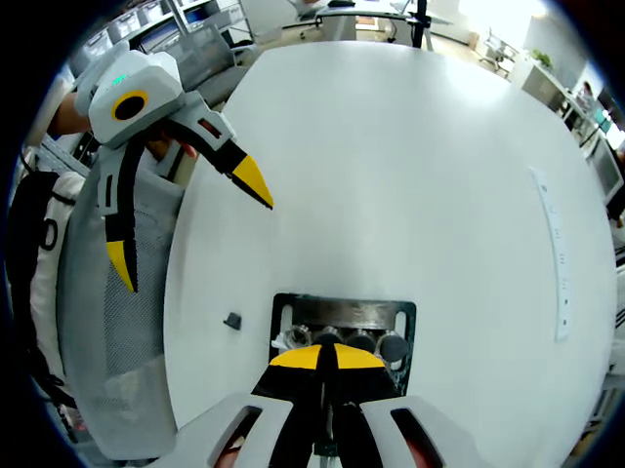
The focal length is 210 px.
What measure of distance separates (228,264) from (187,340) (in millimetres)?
114

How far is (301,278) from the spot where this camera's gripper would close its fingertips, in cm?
8.9

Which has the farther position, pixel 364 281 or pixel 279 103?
pixel 279 103

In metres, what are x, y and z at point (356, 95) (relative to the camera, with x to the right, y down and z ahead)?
(0.056, -0.254, 0.271)

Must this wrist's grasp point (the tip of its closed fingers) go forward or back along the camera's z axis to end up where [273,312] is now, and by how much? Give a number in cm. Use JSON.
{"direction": "forward", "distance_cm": 6.8}

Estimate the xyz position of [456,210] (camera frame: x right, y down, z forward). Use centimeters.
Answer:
(15.9, -4.6, 20.7)

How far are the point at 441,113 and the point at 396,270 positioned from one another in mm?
283

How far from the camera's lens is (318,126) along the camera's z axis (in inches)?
10.06

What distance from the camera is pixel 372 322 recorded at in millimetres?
146

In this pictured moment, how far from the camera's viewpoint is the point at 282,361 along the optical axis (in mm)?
83

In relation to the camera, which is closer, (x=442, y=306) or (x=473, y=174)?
(x=442, y=306)

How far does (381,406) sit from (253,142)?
315 mm

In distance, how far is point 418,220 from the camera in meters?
0.21

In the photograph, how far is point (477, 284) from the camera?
0.18 metres

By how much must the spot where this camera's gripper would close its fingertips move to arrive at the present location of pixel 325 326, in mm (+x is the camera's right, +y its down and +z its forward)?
(-2, -4, 22)

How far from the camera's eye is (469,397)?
0.488ft

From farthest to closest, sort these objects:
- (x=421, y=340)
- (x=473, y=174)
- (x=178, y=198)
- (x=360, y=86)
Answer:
(x=360, y=86), (x=178, y=198), (x=473, y=174), (x=421, y=340)

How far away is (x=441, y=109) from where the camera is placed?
0.25m

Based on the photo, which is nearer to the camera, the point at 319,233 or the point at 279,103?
the point at 319,233

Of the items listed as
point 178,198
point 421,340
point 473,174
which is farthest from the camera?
point 178,198

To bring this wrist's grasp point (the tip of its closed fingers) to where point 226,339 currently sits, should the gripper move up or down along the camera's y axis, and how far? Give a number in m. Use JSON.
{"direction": "down", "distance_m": 0.038}

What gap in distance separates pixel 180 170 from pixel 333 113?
1467 millimetres

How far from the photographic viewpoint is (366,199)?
0.22 m

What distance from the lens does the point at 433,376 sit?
0.16 m

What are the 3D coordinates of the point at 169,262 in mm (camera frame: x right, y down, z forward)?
(-208, 19, 226)

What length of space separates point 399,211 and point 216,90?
139.6cm
